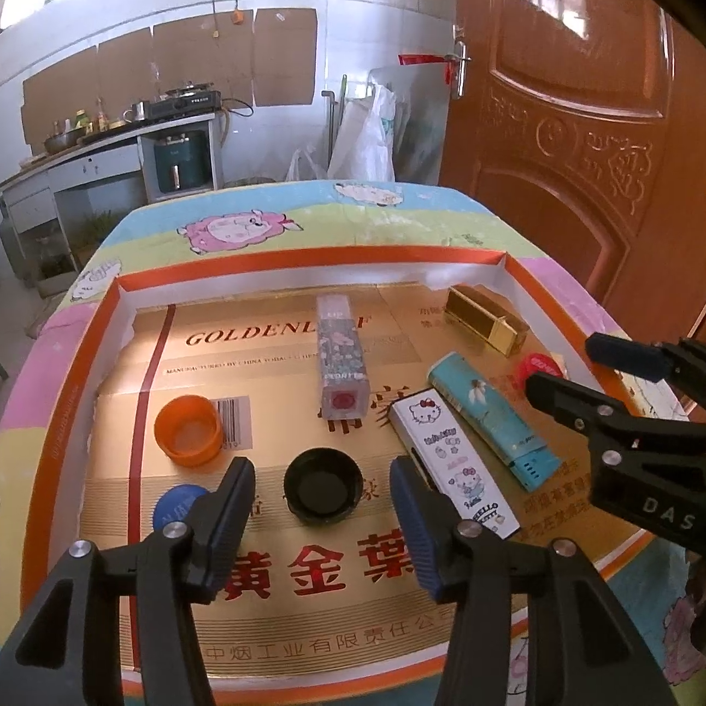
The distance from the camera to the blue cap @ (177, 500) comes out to 4.4 in.
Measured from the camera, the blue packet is 5.8 in away.
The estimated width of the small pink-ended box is 0.8 in.
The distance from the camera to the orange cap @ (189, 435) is 5.6 in.
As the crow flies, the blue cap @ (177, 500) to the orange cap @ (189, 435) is 1.5 in.
